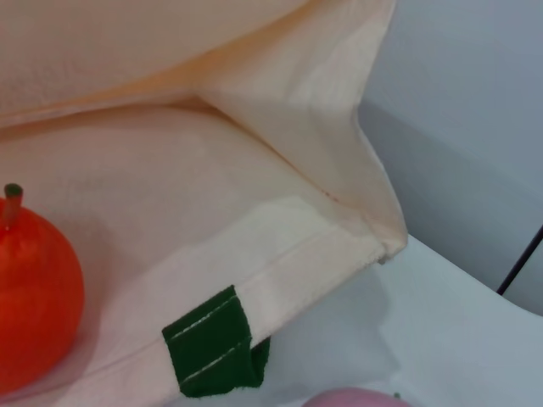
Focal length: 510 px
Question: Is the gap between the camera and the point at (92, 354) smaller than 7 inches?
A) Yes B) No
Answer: B)

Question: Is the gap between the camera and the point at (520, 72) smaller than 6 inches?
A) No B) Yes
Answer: A)

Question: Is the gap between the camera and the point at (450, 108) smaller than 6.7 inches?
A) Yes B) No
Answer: B)

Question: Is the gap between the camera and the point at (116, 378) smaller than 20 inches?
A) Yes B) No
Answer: A)

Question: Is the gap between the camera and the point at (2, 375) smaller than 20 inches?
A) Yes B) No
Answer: A)

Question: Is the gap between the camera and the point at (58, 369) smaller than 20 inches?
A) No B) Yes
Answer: B)

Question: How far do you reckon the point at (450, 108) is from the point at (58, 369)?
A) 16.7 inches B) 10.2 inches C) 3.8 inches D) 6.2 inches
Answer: B)

